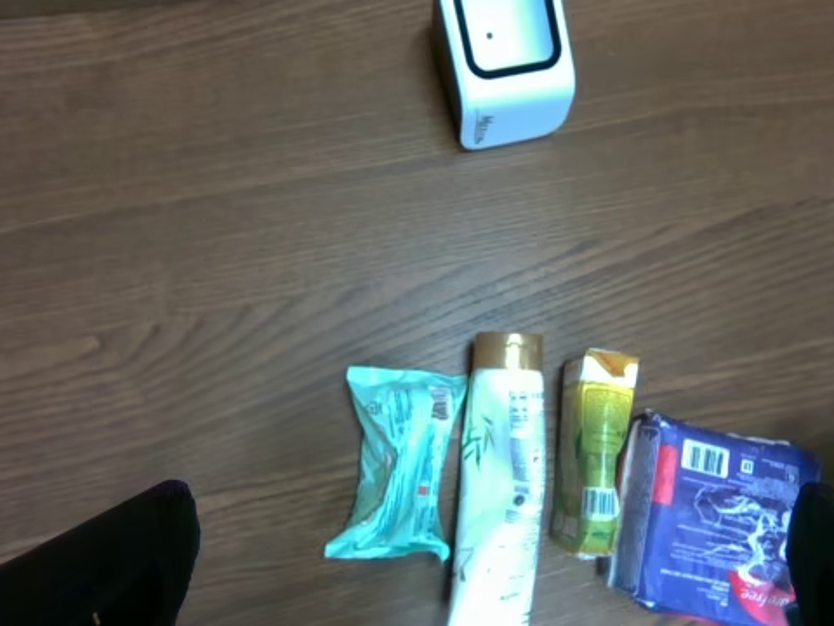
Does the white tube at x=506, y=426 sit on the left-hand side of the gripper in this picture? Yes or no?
no
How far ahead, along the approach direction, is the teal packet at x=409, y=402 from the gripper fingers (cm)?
approximately 24.8cm
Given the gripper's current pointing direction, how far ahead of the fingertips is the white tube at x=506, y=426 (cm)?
approximately 23.2cm
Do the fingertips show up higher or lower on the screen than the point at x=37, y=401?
lower
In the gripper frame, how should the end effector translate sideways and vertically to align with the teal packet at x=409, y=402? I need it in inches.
2.0in left / 5.9in down
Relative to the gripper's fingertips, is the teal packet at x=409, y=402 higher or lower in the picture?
higher
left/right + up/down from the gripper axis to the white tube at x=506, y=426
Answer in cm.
1.5cm right / 15.9cm down
